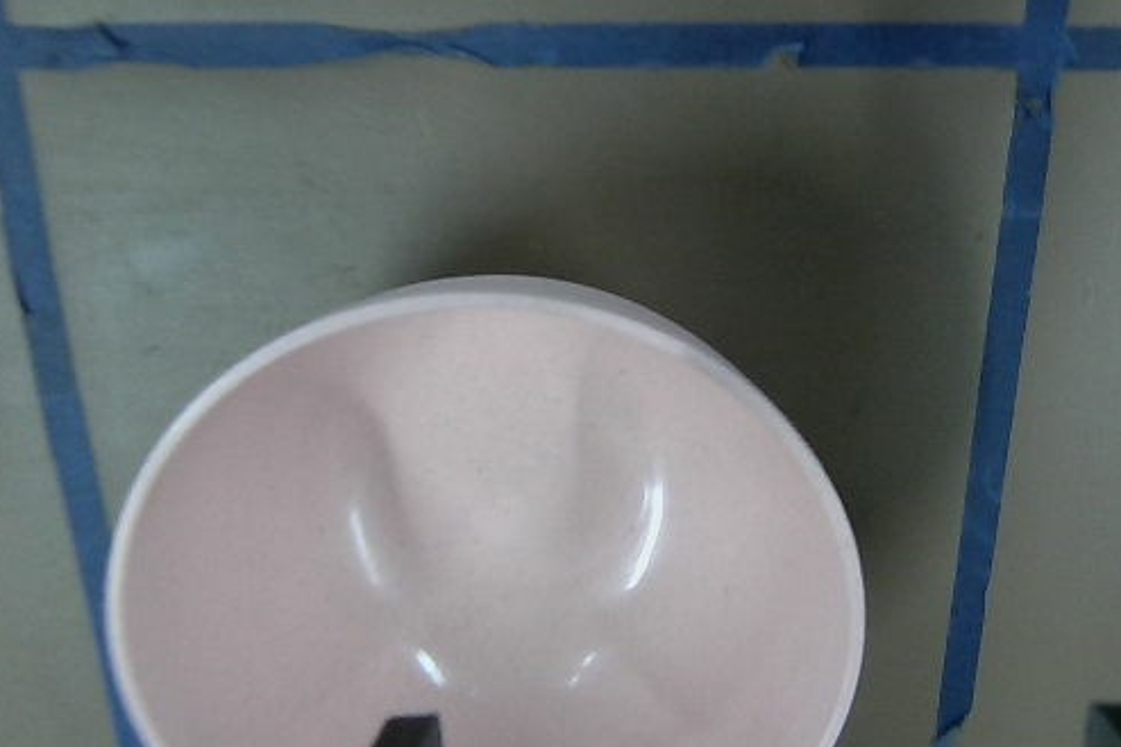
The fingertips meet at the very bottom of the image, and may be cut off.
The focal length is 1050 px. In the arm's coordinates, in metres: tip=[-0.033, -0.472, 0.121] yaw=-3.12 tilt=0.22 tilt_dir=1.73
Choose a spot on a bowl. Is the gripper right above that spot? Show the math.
Bowl: pixel (495, 502)
Where the gripper would land: (716, 475)
Offset right in the picture ≈ -0.056 m
Offset up in the picture ≈ -0.014 m
Picture right, in the arm's axes = (cos(yaw), sin(yaw)) = (cos(-3.12), sin(-3.12)) = (-1.000, -0.022)
Picture up, in the arm's axes = (-sin(yaw), cos(yaw)) = (0.022, -1.000)
Move = offset right × picture right + offset up × picture up = -0.056 × (-1.000, -0.022) + (-0.014) × (0.022, -1.000) = (0.056, 0.015) m
New position = tip + move = (-0.033, -0.472) + (0.056, 0.015) = (0.023, -0.457) m
Distance to move = √(0.056² + 0.015²) = 0.058 m
Lined up (within 0.02 m)? 0.058 ≥ 0.02, so no
